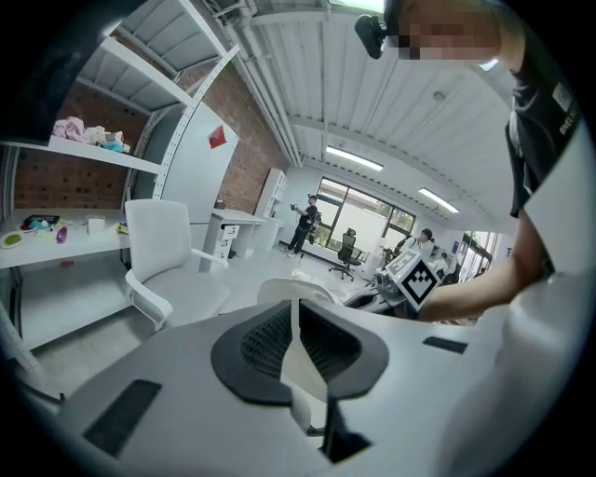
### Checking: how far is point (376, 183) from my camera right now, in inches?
about 159.4 inches

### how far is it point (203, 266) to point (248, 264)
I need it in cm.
about 83.2 centimetres

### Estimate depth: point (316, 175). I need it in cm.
about 426.6 centimetres

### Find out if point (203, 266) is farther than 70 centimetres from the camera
yes

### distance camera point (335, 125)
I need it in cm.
about 224.6 centimetres

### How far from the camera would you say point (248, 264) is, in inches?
about 90.4 inches

